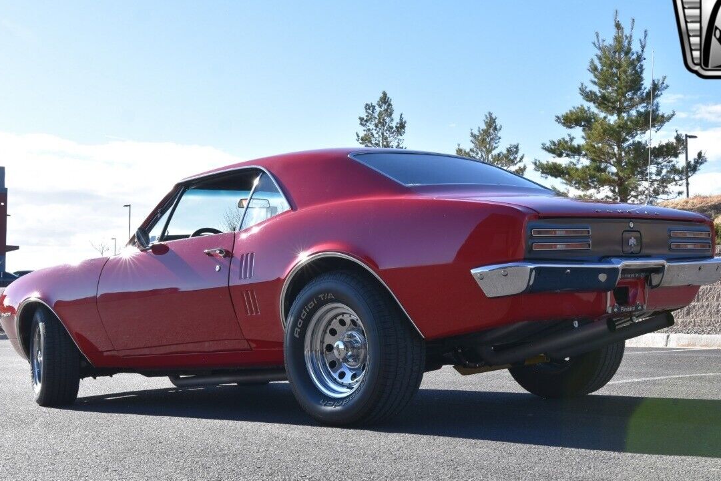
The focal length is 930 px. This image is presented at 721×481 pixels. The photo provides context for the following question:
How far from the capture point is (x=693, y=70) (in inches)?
445

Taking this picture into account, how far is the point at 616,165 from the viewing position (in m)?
44.1

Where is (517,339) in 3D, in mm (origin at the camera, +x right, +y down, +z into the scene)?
(778, 491, 4574)

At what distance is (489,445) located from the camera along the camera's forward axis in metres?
4.12

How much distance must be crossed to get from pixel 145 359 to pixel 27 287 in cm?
148

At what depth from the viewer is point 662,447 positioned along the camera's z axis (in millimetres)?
3950

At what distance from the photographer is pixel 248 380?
5.38 m

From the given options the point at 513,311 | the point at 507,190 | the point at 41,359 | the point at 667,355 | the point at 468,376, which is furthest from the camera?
the point at 667,355

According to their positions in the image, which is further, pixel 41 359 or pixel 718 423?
pixel 41 359

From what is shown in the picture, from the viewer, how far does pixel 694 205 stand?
125 ft

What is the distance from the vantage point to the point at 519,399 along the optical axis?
237 inches

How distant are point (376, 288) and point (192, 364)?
1.69 metres

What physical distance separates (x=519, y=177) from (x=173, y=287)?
2.24 meters

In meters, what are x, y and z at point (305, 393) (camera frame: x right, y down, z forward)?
(-0.28, 0.79, 4.78)

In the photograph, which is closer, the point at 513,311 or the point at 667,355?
the point at 513,311

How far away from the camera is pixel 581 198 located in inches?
198

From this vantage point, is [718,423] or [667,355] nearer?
[718,423]

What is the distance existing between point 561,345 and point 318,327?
124 centimetres

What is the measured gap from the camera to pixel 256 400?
21.2 feet

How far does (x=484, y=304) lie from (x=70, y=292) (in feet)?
11.4

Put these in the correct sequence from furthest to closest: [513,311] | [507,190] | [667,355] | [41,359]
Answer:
[667,355] → [41,359] → [507,190] → [513,311]

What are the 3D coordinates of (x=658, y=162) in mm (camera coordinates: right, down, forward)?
(14921, -3926, 46311)

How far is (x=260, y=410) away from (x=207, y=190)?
1.44 m
